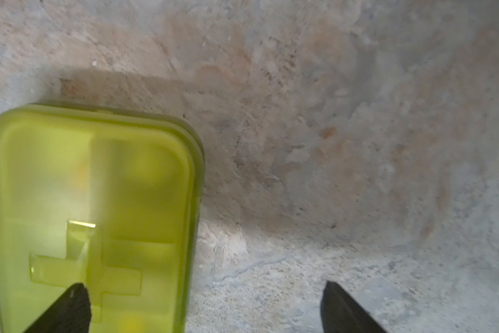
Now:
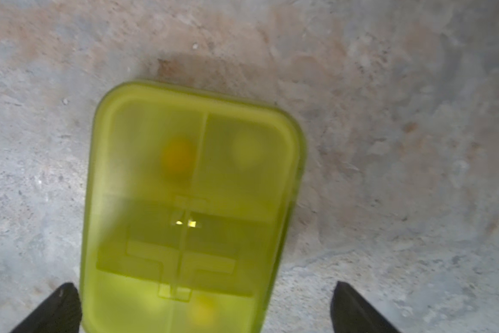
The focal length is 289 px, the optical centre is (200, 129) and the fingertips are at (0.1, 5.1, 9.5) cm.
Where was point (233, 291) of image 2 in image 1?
[150, 308]
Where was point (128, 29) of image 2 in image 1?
[25, 50]
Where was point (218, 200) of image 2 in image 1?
[122, 220]
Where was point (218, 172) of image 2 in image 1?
[117, 193]
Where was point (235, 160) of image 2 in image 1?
[133, 181]
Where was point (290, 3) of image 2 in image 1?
[185, 11]
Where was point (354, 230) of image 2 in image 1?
[282, 240]
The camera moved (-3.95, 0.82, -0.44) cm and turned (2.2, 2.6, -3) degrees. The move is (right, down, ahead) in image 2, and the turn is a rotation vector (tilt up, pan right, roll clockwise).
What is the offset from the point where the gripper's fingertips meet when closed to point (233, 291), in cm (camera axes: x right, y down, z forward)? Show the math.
In image 1: (150, 308)
Lens distortion: small
Without the rotation = (150, 308) rotated by (-2.2, -2.6, 3) degrees = (125, 322)
Shift in x = 125 - 233 = -108 px
Pixels from centre = 125 - 200 = -75 px
Depth = (focal length * move right - pixels from centre * move ahead) / shift = (289 * (-3.95) - (-75) * (-0.44)) / (-108) = (-1141.55 - 33) / (-108) = -1174.55 / (-108) = 10.9 cm
Right of the camera: about 1.3 cm
Down from the camera: about 5.7 cm
From the fingertips = (right, down, depth) - fingertips = (1.3, 5.7, 10.9) - (0.1, 5.1, 9.5) = (1.2, 0.6, 1.4) cm
Between the fingers? maybe
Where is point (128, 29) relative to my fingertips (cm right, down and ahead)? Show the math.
In image 1: (25, 50)
Lens distortion: small
Without the rotation = (25, 50) rotated by (-2.2, -2.6, 3) degrees = (13, 50)
Shift in x = 13 - 128 = -115 px
Pixels from centre = 13 - 200 = -187 px
Depth = (focal length * move right - pixels from centre * move ahead) / shift = (289 * (-3.95) - (-187) * (-0.44)) / (-115) = (-1141.55 - 82.28) / (-115) = -1223.83 / (-115) = 10.6 cm
Right of the camera: about -2.7 cm
Down from the camera: about -3.4 cm
From the fingertips = (right, down, depth) - fingertips = (-2.7, -3.4, 10.6) - (0.1, 5.1, 9.5) = (-2.8, -8.5, 1.1) cm
Between the fingers? no
